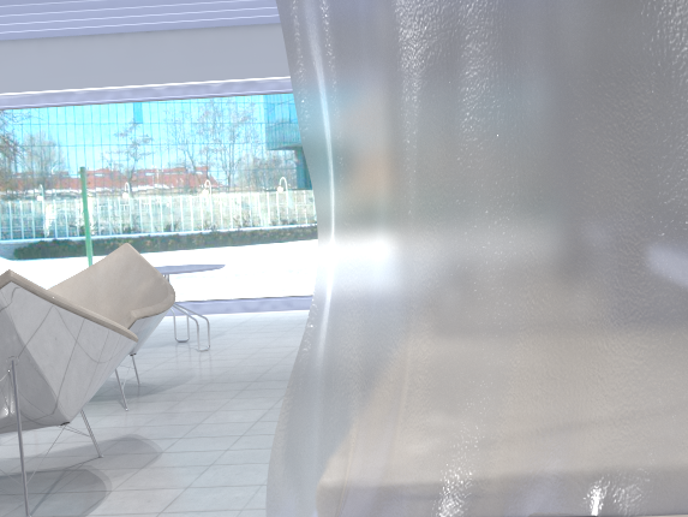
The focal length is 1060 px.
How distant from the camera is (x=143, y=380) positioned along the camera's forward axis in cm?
594

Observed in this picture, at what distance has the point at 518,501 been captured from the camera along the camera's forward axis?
5.81ft

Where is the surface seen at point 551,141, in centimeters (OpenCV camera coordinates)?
(34, -19, 174)

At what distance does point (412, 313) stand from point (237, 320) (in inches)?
278

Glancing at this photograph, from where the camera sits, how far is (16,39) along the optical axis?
939cm

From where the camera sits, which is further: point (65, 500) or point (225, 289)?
point (225, 289)

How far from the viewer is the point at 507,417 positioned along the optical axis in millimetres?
1755

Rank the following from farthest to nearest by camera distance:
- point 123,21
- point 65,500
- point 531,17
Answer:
point 123,21 > point 65,500 > point 531,17

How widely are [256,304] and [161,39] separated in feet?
7.91

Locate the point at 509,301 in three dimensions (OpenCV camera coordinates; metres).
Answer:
(0.28, 0.07, 1.75)

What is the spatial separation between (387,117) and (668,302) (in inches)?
22.3

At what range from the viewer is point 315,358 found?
1.87m

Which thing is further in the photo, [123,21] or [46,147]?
[46,147]

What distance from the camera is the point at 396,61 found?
5.91 feet

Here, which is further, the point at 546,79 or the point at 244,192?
the point at 244,192

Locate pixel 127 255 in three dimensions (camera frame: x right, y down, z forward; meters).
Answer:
(-1.13, -0.02, 5.71)

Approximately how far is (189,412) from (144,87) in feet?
16.8

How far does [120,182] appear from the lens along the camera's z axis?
11203 millimetres

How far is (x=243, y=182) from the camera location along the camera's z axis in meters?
11.0

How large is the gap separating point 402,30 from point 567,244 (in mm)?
455

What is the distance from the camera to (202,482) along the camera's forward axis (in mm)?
3628

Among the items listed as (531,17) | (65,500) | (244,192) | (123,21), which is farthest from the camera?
(244,192)

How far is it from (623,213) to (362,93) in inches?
19.0
